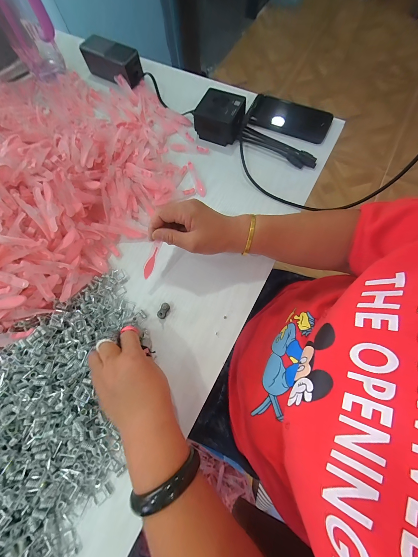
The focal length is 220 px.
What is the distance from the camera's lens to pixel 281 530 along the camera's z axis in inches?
12.54

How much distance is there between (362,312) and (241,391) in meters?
0.217

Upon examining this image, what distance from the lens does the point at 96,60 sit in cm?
47.8

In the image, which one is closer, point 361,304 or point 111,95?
point 361,304

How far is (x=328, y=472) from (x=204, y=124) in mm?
509

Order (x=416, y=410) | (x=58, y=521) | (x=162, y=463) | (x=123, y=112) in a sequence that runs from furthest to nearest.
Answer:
(x=123, y=112)
(x=58, y=521)
(x=162, y=463)
(x=416, y=410)

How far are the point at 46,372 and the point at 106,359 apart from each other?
87mm

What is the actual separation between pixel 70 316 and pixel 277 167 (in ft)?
1.417

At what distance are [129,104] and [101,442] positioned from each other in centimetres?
60.3

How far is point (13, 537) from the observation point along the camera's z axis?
238mm

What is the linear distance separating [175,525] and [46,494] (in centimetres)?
17.7

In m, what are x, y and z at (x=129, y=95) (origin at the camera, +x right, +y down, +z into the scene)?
(-0.167, -0.387, 0.465)

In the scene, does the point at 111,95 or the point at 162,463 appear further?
the point at 111,95

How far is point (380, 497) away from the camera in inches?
5.92

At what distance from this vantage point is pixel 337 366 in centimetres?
21.6

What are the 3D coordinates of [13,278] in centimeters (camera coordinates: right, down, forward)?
(-24.3, 0.0, 27.4)

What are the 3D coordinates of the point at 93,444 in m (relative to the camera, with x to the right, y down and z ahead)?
(-0.142, 0.205, 0.272)

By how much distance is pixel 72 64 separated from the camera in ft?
1.802

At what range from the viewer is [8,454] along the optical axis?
249 millimetres

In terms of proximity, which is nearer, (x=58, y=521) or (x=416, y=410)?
(x=416, y=410)

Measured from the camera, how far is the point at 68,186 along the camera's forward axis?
1.116 feet

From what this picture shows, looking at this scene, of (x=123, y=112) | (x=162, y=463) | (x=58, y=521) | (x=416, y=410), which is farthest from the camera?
(x=123, y=112)

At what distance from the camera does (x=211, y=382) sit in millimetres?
299
